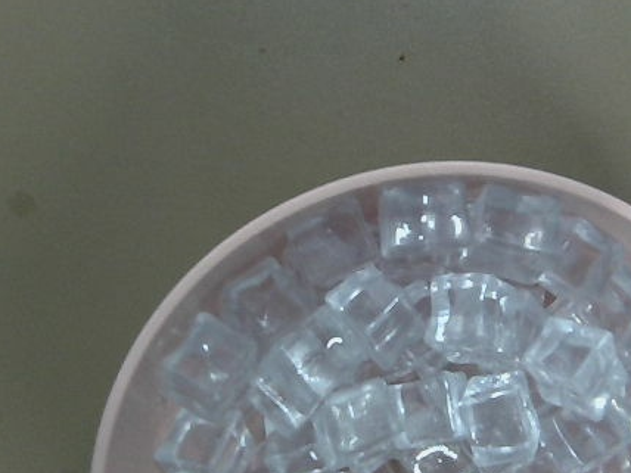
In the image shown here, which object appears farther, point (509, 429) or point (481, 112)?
point (481, 112)

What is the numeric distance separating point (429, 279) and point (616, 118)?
0.118 m

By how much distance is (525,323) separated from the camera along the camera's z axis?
0.214 m

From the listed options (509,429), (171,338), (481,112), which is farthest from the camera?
(481,112)

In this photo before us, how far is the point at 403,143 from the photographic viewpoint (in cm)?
27.1

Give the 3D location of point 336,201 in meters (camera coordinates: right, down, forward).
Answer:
(0.006, -0.010, 0.183)

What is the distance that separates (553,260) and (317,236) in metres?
0.071

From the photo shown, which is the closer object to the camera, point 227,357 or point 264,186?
point 227,357

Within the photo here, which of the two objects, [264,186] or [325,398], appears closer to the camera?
[325,398]

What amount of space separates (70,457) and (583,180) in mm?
242

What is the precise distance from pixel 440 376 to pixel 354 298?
1.58 inches

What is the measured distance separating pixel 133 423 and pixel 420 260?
9.5 centimetres

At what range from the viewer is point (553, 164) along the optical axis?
0.882 ft

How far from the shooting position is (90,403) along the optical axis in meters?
0.290

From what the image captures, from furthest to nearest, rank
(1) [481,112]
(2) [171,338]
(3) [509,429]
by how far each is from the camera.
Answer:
1. (1) [481,112]
2. (3) [509,429]
3. (2) [171,338]

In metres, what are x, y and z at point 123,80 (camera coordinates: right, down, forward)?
(-0.075, -0.061, 0.275)

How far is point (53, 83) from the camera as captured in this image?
10.87 inches

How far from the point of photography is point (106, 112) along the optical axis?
0.276m

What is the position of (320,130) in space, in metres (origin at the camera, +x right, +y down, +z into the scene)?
(0.002, -0.042, 0.272)

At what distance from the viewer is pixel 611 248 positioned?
0.200 metres

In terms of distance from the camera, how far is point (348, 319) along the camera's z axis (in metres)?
0.215

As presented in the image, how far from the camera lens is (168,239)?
28.4 cm

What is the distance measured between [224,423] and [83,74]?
0.487ft
